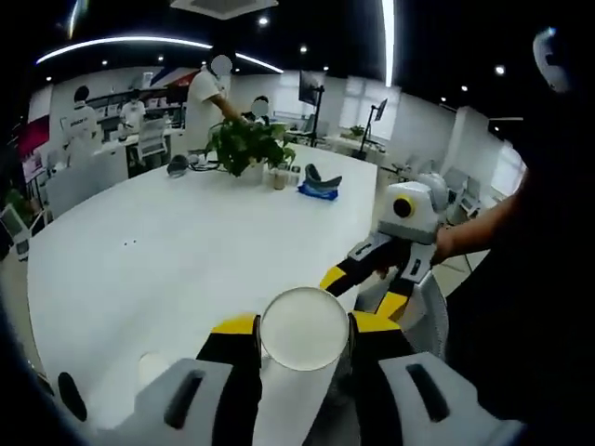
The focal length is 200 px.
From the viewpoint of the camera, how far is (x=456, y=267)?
184.5 centimetres

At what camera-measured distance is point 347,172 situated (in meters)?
1.333

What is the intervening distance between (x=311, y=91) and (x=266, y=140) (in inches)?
65.24

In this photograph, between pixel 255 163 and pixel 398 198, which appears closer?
pixel 398 198

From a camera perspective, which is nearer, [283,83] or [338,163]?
[338,163]

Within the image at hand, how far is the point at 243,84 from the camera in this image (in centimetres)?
508.9

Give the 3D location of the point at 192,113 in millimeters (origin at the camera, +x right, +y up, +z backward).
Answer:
(-820, 818, -1146)

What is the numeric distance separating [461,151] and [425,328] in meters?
4.594

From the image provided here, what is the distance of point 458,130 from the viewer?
306.7 centimetres

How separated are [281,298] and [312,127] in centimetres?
233.5

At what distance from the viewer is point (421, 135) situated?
4.222 m

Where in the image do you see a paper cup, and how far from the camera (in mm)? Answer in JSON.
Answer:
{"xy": [304, 329], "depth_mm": 99}

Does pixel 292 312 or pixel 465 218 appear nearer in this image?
pixel 292 312

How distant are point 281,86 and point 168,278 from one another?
6162mm

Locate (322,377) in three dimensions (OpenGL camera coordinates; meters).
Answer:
(0.034, -0.259, -0.252)

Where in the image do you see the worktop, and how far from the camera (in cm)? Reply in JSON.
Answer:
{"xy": [186, 242], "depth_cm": 47.4}

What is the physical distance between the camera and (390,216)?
221 millimetres

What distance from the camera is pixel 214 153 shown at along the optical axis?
1.253 metres

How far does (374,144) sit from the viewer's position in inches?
119.84
